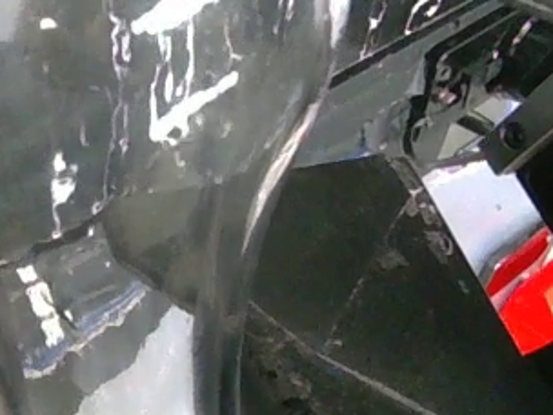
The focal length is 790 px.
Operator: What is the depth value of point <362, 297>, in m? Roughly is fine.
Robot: approx. 0.17 m
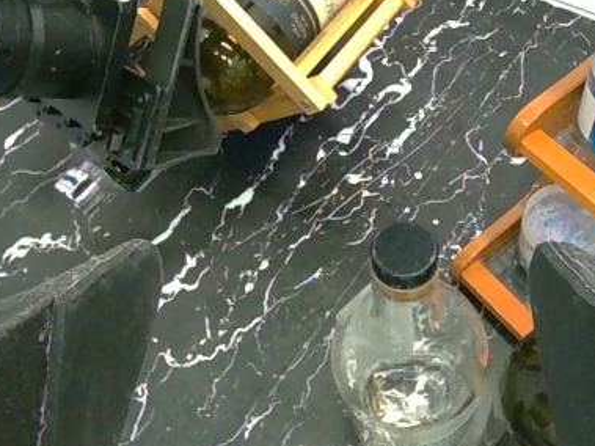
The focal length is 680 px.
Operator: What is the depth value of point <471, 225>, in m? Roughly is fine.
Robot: approx. 0.56 m
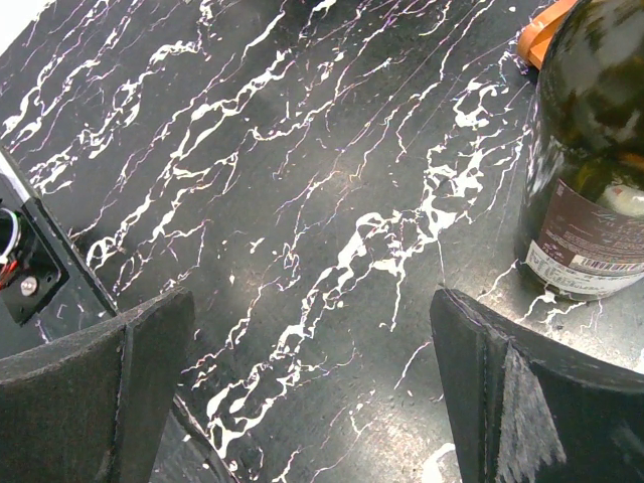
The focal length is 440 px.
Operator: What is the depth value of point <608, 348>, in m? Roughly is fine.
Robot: approx. 0.26 m
